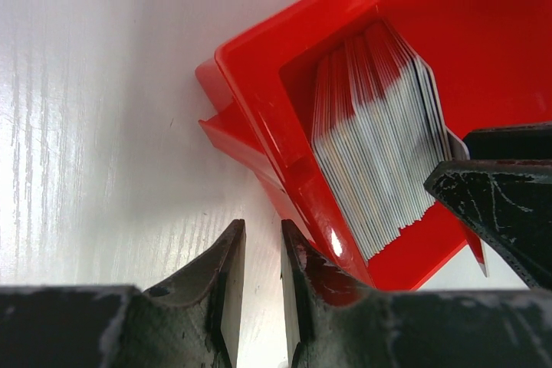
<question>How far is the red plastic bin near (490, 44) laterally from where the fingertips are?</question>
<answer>9.4 cm right</answer>
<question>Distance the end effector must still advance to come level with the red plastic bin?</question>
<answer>5.0 cm</answer>
